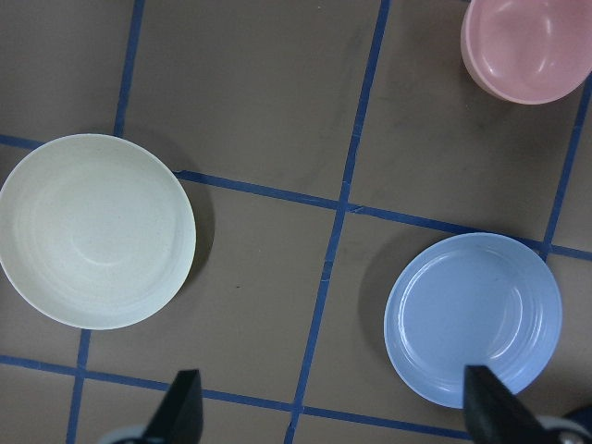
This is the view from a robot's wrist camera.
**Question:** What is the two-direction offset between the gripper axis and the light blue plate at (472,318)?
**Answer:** Shift 19 cm right and 8 cm down.

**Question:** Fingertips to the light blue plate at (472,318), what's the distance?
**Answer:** Looks like 38 cm.

